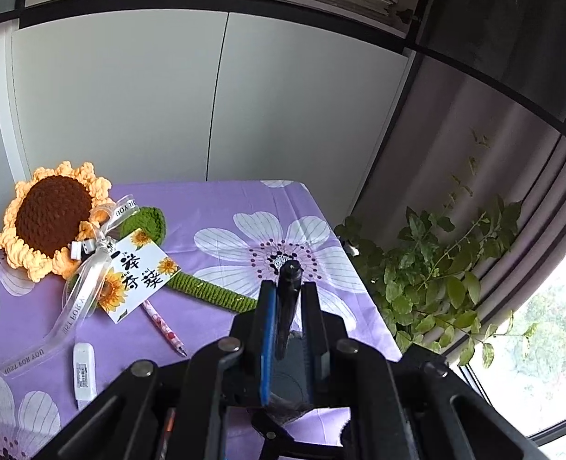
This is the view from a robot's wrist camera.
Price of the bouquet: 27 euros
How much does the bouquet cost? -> The bouquet costs 27 euros.
Compute the depth of the pink pen at (164, 328) in camera coordinates. -> 0.291 metres
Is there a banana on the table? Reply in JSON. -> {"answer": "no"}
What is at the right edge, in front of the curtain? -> A leafy green plant
Estimate depth: the crochet sunflower at (53, 219). -> 0.281 metres
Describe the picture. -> A dark gripper reaches over a purple floral tablecloth holding a crocheted sunflower with a card and ribbon, a pen and a small white object, with a leafy plant and curtain to the right.
